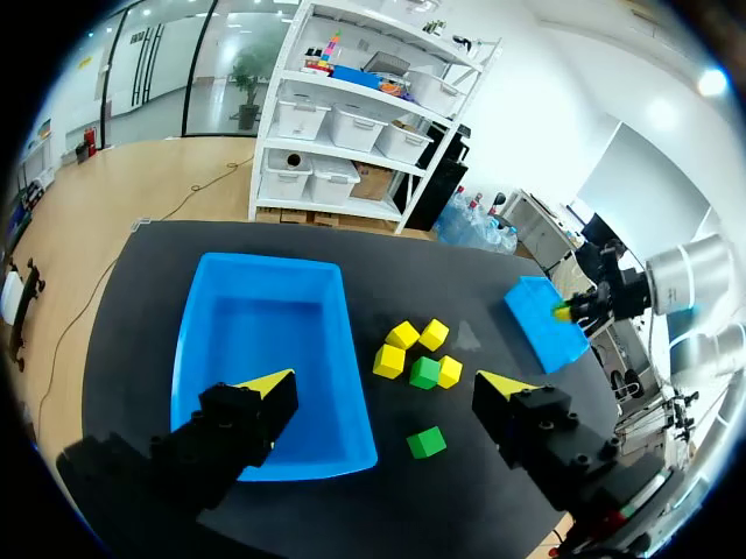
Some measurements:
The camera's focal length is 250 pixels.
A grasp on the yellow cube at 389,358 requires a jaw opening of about 3.7 cm.
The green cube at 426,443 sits 22.7 cm from the camera.
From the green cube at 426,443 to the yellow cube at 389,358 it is 11.3 cm.
